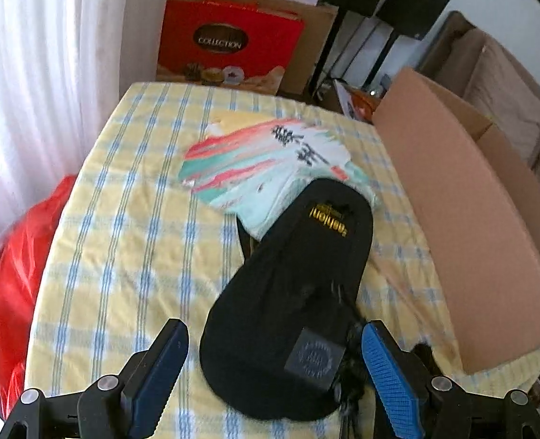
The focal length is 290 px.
distance from camera to the black slipper at 291,292 (inches)? -> I'd say 7.9in.
How far from the camera would you say the pastel striped paper fan at 261,165 is (inches)? -> Looks like 11.1in.
Pixel 286,61 is how far from the camera (inches)? -> Depth: 23.7in.
depth check: the small bench at 96,245 vs pixel 335,388, which is farther -> The small bench at 96,245 is further.
